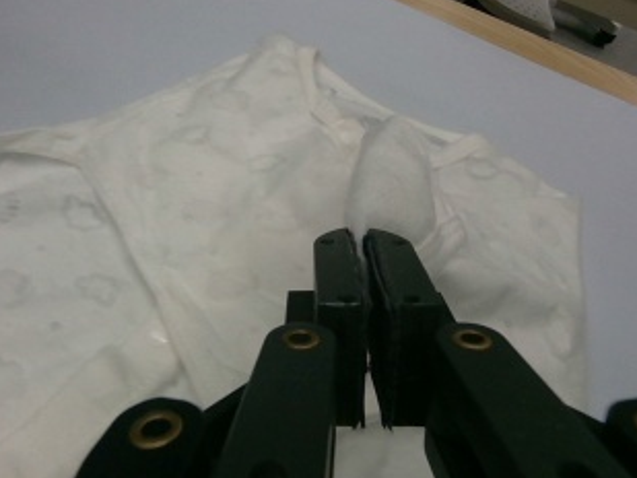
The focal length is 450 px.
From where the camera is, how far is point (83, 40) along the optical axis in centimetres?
25.6

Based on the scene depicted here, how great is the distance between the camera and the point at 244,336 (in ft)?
0.52

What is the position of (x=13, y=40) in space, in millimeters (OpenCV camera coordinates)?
(-170, -111, 246)

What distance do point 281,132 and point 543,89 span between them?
0.19 metres

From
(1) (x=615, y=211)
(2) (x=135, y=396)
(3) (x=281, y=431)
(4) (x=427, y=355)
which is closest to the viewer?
(3) (x=281, y=431)

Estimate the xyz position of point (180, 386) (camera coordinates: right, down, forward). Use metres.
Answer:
(-0.045, 0.048, 0.147)

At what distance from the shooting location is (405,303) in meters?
0.08

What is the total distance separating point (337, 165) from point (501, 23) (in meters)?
0.29

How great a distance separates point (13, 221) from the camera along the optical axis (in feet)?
0.57

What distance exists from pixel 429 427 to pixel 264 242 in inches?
4.78

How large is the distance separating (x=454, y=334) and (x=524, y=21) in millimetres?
1822

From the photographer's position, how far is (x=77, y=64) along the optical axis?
0.24 m

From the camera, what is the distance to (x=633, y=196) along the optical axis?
0.812 feet

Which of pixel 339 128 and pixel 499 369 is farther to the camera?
pixel 339 128

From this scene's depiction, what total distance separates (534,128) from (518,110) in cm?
1.8

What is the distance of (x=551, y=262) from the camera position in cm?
20.7

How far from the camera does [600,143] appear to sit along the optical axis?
0.28m

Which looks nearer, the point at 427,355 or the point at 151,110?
the point at 427,355

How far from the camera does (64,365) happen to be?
0.478 ft

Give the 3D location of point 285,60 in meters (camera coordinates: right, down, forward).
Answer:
(-0.020, -0.107, 0.268)

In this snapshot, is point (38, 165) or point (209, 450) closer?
point (209, 450)

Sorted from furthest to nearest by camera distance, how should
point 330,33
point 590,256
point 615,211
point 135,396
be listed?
point 330,33 > point 615,211 > point 590,256 > point 135,396

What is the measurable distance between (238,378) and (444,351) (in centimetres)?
9.9
